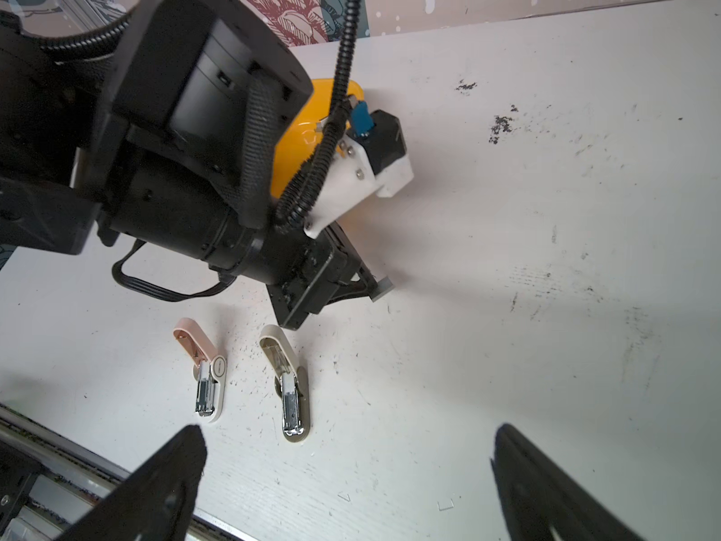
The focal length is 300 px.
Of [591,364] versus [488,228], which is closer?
[591,364]

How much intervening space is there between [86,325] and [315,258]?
1.471 feet

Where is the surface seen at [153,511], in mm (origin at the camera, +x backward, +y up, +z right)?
(-70, -53, -49)

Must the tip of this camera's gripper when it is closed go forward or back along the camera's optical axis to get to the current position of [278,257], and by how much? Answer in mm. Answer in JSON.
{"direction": "forward", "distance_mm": 101}

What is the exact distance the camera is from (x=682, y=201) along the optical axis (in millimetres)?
318

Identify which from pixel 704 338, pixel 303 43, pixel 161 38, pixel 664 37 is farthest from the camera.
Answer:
pixel 303 43

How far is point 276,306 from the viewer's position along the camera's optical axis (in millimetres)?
215

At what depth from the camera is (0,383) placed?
1.397ft

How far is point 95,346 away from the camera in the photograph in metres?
0.413

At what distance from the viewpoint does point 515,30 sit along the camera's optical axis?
1.551 ft

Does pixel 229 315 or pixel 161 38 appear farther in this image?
pixel 229 315

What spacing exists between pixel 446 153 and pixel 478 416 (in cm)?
29.9

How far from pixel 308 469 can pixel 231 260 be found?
8.62 inches

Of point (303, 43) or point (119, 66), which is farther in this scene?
point (303, 43)

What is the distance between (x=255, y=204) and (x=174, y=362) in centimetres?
32.3

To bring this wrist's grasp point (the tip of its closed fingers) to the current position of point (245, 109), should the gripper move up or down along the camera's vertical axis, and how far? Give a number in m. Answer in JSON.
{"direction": "up", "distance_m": 0.113}

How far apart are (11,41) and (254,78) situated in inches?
3.87

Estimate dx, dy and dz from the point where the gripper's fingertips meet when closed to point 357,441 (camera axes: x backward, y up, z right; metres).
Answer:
(-0.201, -0.105, 0.002)

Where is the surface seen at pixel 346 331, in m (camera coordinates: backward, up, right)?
(-0.342, -0.063, -0.016)

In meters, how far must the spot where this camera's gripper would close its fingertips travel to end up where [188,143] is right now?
0.128

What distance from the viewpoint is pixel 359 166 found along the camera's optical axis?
20.3cm

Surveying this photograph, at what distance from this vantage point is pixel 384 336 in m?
0.331

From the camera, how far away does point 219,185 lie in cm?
15.0

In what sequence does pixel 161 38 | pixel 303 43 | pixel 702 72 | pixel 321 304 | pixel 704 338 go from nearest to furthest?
pixel 161 38, pixel 321 304, pixel 704 338, pixel 702 72, pixel 303 43

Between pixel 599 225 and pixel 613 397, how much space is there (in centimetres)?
16.1

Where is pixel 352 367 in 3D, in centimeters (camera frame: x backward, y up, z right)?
(-32.5, -9.6, -0.9)

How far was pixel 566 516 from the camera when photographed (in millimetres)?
66
